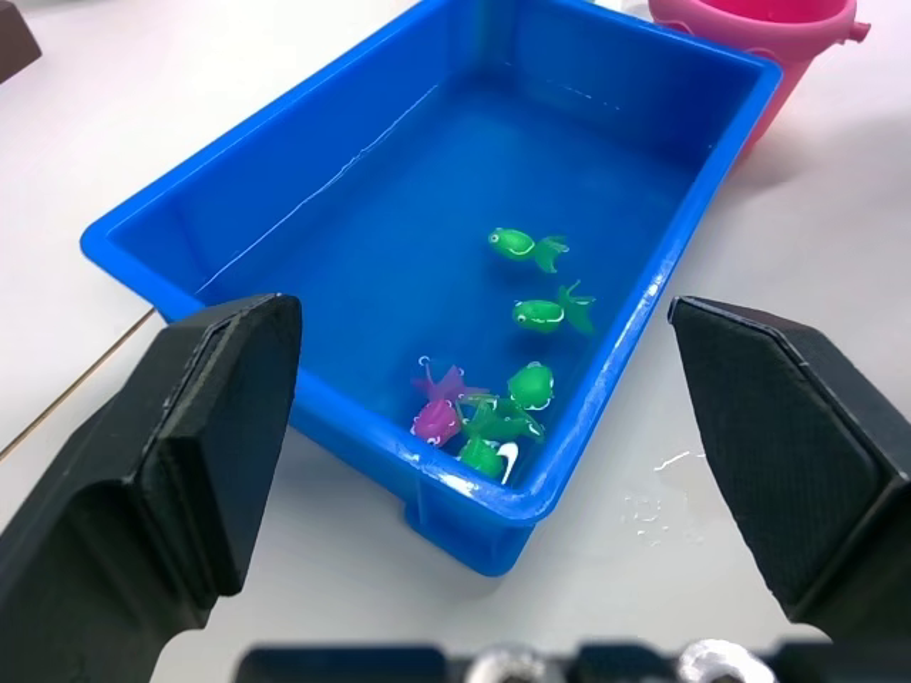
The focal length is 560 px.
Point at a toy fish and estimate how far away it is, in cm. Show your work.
Position in the image: (510, 242)
Edge pixels: (491, 245), (558, 255)
Span in pixels = sqrt((558 - 491)^2 + (255 - 245)^2) = 68 px
Real span ≈ 3.4 cm
Distance = focal length * real span / span in pixels = 560 * 3.4 / 68 = 28.0 cm
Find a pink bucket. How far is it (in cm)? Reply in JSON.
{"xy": [789, 32], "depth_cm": 29.7}
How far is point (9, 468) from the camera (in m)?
0.238
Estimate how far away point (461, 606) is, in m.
0.216
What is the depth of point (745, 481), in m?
0.078
